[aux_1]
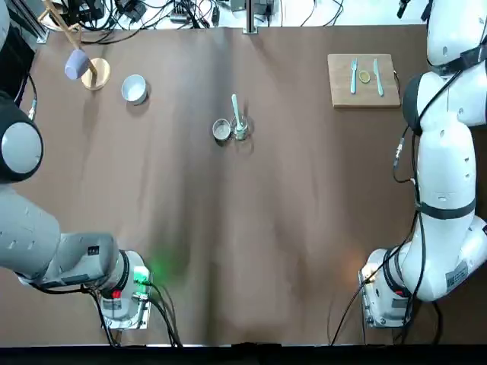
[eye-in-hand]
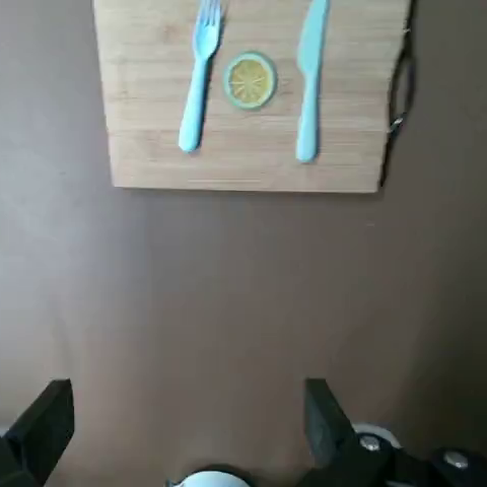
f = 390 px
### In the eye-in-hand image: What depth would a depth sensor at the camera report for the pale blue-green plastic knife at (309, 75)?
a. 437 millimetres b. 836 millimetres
a

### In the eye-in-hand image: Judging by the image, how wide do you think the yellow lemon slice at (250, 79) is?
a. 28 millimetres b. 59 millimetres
b

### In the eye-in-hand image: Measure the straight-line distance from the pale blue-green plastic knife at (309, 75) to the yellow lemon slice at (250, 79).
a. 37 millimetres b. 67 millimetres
b

